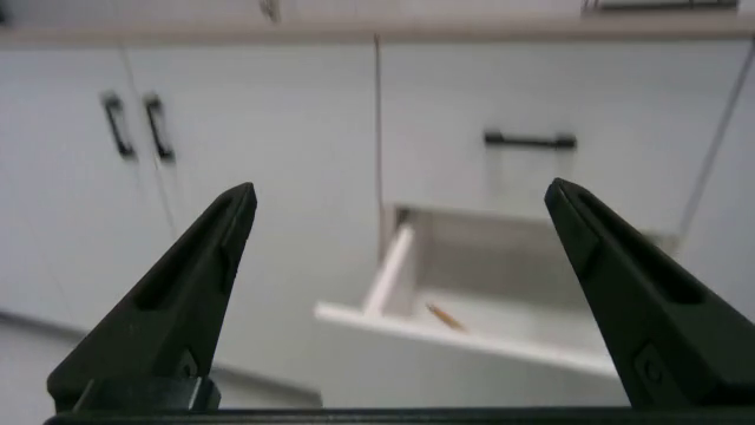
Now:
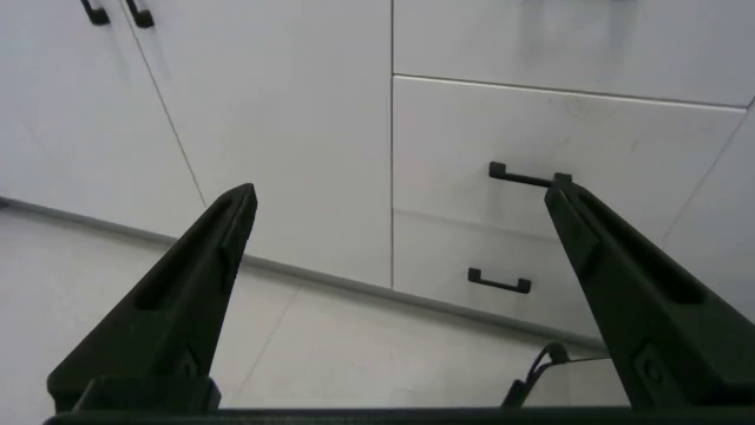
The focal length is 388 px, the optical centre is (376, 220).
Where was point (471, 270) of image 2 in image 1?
hidden
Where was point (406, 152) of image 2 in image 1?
hidden
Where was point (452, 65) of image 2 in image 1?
[429, 204]
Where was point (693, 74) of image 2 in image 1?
[624, 215]
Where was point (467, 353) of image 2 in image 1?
out of view
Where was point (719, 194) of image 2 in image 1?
hidden
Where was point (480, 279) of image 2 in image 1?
hidden
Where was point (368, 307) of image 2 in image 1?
out of view
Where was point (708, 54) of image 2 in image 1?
[631, 201]
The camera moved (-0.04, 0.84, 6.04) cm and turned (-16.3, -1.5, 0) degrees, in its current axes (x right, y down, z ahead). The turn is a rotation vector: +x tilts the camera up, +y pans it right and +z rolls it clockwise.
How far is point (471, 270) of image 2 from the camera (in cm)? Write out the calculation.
Same point in image 1: hidden, so can't triangulate
Depth ≈ 64.5 cm
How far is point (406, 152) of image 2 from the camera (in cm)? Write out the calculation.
Same point in image 1: hidden, so can't triangulate
Depth ≈ 53.7 cm
